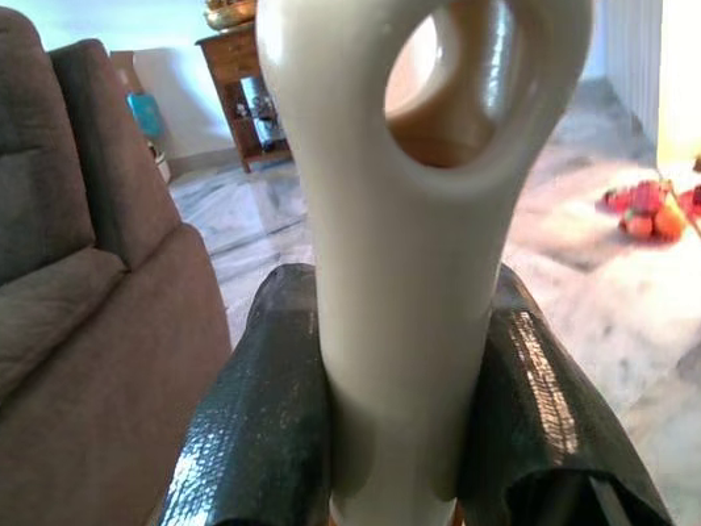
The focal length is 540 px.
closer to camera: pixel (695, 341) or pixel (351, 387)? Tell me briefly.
Pixel (351, 387), it seems.
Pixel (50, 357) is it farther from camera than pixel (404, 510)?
Yep.
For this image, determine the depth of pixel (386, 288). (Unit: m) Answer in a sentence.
Pixel (386, 288) sits about 0.06 m away.
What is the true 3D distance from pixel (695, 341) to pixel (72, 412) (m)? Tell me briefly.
Close to 1.16 m.
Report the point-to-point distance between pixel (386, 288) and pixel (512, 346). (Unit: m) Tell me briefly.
Somewhere around 0.02 m.
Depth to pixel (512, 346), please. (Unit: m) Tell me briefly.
About 0.07 m.
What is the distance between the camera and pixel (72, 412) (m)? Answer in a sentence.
The depth is 0.81 m.
